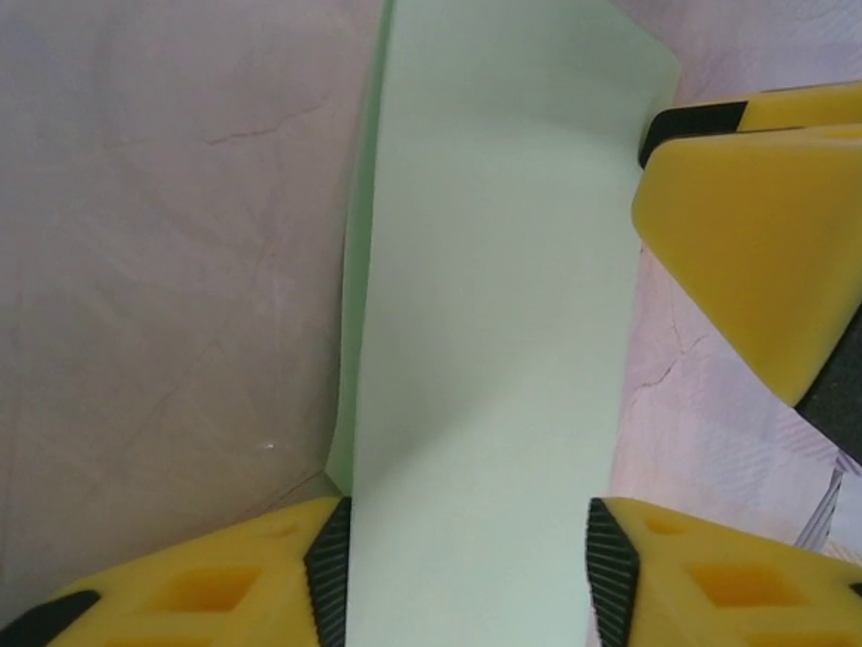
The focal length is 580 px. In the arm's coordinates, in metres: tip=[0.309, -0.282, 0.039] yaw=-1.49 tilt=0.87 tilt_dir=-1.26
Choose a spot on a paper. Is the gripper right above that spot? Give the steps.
Paper: at (522, 88)
Going straight down, the gripper lands at: (386, 480)
Gap right in the image ~ 0.036 m
Gap up in the image ~ 0.068 m
Image right, in the arm's axes = (cos(yaw), sin(yaw)) = (cos(-1.49), sin(-1.49)) = (0.081, -0.997)
Image up, in the arm's axes = (-sin(yaw), cos(yaw)) = (0.997, 0.081)
Move = gap right * image right + gap up * image up = 0.036 * (0.081, -0.997) + 0.068 * (0.997, 0.081) = (0.071, -0.030) m
Goal = tip + move = (0.309, -0.282) + (0.071, -0.030) = (0.380, -0.312) m
Length of the move = sqrt(0.071**2 + (-0.030)**2) = 0.077 m
Lined up (within 0.02 m)? 0.077 >= 0.02, so no
